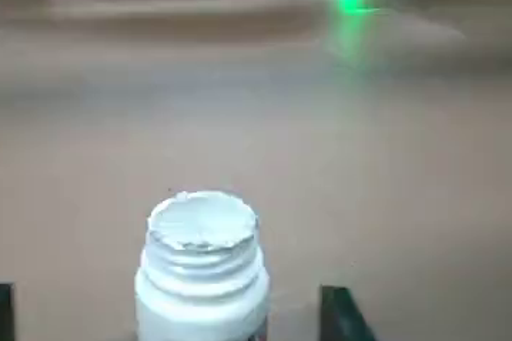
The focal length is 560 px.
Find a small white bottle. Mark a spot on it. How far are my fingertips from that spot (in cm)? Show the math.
Where the fingertips would meet: pixel (170, 294), depth ≈ 15.6 cm
Small white bottle: pixel (201, 277), depth ≈ 12.8 cm
Ahead = object depth − fingertip depth = 12.8 − 15.6 = -2.8 cm
Right of the fingertips ≈ 0.9 cm
Down from the fingertips ≈ -1.3 cm
Distance = √(ahead² + right² + down²) = √((-2.8)² + 0.9² + (-1.3)²) = 3.2 cm
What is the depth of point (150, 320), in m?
0.133
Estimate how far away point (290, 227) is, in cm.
23.4
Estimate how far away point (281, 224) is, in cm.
23.6
